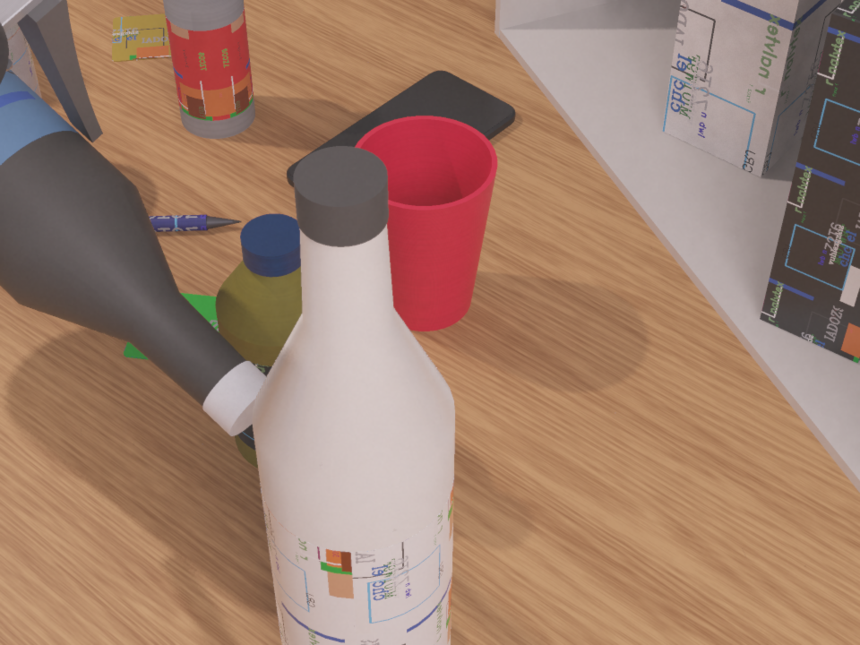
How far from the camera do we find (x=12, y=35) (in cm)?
83.0

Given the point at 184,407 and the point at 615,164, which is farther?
the point at 615,164

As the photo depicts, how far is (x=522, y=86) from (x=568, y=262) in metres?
0.177

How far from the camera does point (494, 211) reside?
2.958 feet

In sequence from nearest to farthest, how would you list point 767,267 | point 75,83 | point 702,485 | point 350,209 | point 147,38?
1. point 350,209
2. point 75,83
3. point 702,485
4. point 767,267
5. point 147,38

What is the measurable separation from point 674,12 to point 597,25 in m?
0.058

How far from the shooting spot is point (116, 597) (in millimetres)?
704

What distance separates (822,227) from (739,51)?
0.158 metres

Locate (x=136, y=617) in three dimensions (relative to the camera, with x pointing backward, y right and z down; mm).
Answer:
(-696, -141, 142)

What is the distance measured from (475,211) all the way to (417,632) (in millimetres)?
253

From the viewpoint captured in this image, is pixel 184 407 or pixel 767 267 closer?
pixel 184 407

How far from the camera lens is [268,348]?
2.254 ft

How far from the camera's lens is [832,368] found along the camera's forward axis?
2.625 ft

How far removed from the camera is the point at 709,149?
36.49 inches

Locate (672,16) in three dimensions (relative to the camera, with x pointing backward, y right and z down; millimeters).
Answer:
(-1038, 174, -219)

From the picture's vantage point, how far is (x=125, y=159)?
3.072 feet

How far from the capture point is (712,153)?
928 millimetres
